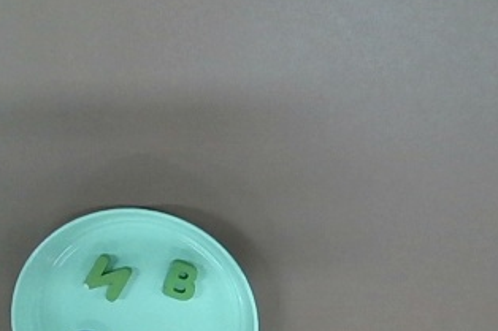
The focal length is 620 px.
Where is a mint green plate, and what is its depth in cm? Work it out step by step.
Pixel: (195, 320)
Edge pixels: (11, 321), (257, 321)
Size in pixels = 257 - 11 = 246 px
Actual size: about 19.7 cm
Depth = focal length * actual size / size in pixels = 620 * 19.7 / 246 = 49.7 cm
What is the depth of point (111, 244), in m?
0.50
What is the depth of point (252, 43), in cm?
46.1
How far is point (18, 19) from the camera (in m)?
0.45
